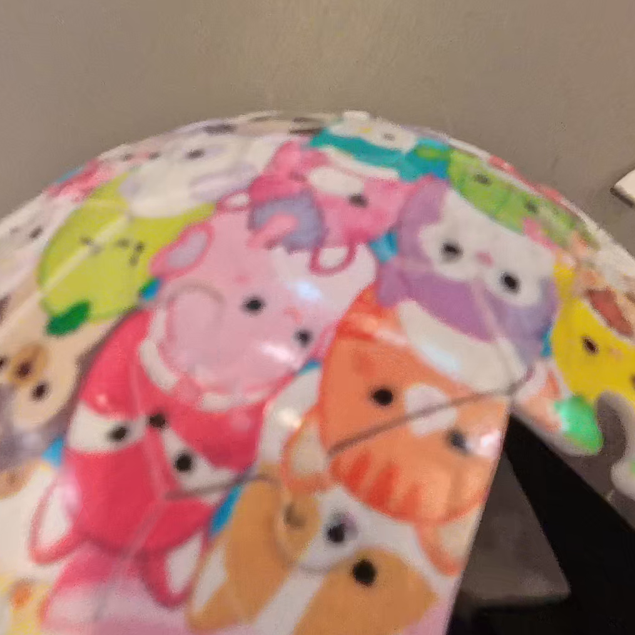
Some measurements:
Prompt: Tell me the distance from the viewpoint to point column 383, row 10. Roughly is fine.
Response: 13 centimetres.

Prompt: Does the gap between the lens and point column 497, row 37 exceed 9.9 centimetres?
Response: Yes.

Prompt: Point column 182, row 106 vs point column 630, row 455: is the first one nearer the camera?
Response: No.

Prompt: Hey, which is nearer the camera, point column 552, row 371 or point column 185, row 42?
Response: Point column 552, row 371.

Prompt: I need the actual distance from point column 497, row 37 to point column 552, row 371, not the on-screen one. Roughly is fine.
Response: 12 centimetres.

Prompt: Please determine how far apart point column 453, row 280 and point column 185, row 42 are. Roughly is fine.
Response: 13 centimetres.

Prompt: If I'm looking through this camera, how far away is point column 453, row 280? Roughly is fine.
Response: 4 centimetres.

